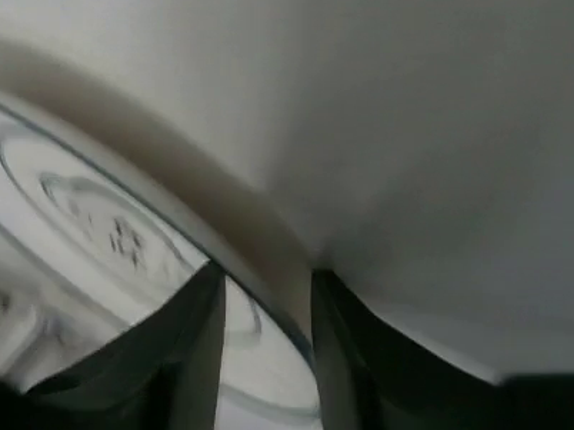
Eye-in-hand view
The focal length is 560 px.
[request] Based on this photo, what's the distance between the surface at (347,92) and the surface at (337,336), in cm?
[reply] 4.0 cm
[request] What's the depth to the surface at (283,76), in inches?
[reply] 3.7 in
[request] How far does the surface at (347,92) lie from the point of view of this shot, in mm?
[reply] 89 mm
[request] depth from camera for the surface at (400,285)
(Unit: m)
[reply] 0.131 m
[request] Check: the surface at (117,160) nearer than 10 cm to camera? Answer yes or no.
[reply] No
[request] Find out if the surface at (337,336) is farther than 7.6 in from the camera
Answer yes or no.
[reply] No
